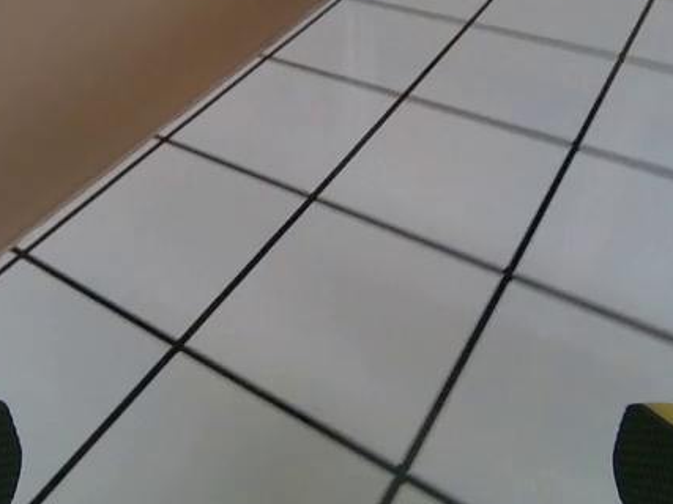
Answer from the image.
- range to the point at (670, 106) (cm): 35
- the point at (517, 19) depth estimate (cm): 42
- viewer distance to the point at (93, 57) (cm): 35
